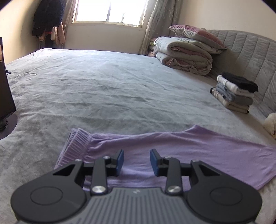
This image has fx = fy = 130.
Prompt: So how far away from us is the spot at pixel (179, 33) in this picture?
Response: About 1.187 meters

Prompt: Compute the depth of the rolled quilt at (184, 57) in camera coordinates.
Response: About 0.985 meters

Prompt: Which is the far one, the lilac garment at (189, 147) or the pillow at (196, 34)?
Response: The pillow

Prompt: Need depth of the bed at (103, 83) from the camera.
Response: About 0.410 meters

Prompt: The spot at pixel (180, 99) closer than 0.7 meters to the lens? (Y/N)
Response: Y

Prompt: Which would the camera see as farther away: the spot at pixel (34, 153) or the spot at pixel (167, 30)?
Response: The spot at pixel (167, 30)

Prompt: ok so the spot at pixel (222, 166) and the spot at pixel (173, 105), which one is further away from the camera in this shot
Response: The spot at pixel (173, 105)

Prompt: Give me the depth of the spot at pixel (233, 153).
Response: About 0.224 meters

